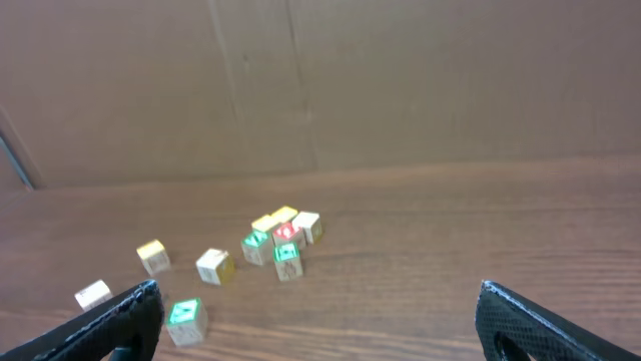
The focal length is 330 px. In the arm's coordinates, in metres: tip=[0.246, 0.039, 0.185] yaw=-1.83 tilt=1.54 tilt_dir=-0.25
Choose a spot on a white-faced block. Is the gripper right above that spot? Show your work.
White-faced block: at (187, 321)
Where the gripper would land: below the image
Offset right in the image ≈ -0.161 m
Offset up in the image ≈ 0.156 m
Image right, in the arm's axes = (cos(yaw), sin(yaw)) = (cos(-1.83), sin(-1.83)) = (-0.256, -0.967)
Image up, in the arm's axes = (-sin(yaw), cos(yaw)) = (0.967, -0.256)
Move = offset right * image right + offset up * image up = -0.161 * (-0.256, -0.967) + 0.156 * (0.967, -0.256) = (0.192, 0.116) m
Goal = tip + move = (0.246, 0.039) + (0.192, 0.116) = (0.438, 0.155) m
Length of the move = sqrt(0.192^2 + 0.116^2) = 0.224 m
Lined up (within 0.02 m)? 0.224 >= 0.02, so no
